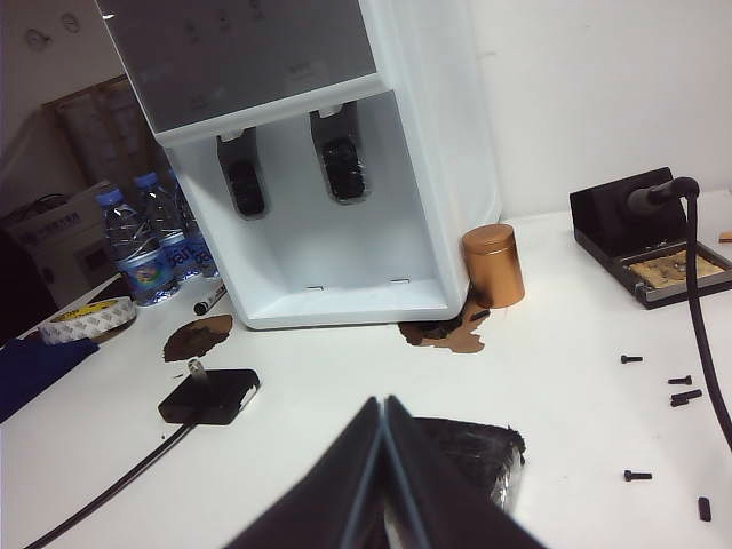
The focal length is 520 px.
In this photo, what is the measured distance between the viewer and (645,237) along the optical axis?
17.68 inches

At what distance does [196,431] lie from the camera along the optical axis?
0.425m

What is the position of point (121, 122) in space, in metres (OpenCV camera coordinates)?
(-0.990, -0.594, 2.065)

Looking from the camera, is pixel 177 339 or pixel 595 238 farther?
pixel 177 339

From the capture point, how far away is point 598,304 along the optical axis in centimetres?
42.1

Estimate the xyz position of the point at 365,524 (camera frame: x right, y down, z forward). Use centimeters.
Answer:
(-0.1, 3.2, 6.7)

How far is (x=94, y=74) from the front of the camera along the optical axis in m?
2.253

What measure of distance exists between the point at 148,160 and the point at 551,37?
6.289 feet

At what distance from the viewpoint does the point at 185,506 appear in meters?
0.355

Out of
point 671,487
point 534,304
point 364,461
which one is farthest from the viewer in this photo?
point 534,304

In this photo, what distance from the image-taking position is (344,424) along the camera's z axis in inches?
14.83

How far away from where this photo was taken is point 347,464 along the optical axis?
0.078 meters

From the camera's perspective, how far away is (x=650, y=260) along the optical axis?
43.3 cm

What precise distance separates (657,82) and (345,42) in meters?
0.351

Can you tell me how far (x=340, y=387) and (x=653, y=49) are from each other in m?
0.447

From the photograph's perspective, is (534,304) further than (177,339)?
No

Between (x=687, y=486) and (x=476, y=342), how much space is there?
0.180 meters

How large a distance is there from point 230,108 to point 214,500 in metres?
0.294

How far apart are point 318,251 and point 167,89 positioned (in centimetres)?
20.0

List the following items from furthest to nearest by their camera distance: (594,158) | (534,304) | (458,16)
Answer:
1. (594,158)
2. (458,16)
3. (534,304)

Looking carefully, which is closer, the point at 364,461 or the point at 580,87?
the point at 364,461

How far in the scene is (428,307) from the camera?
0.458 metres

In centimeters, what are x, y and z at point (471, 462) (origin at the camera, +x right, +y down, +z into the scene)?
(5.3, 10.1, 27.8)
